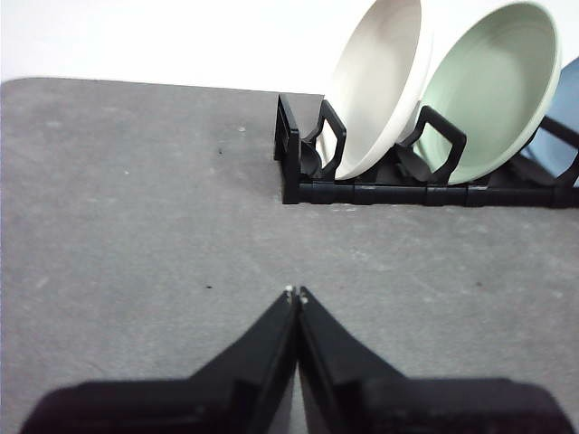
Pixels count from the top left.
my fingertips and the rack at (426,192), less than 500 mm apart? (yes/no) yes
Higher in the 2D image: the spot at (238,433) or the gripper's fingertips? the gripper's fingertips
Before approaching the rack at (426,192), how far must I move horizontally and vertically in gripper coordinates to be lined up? right: 140 mm / down: 58 mm
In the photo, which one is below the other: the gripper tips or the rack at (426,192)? the gripper tips
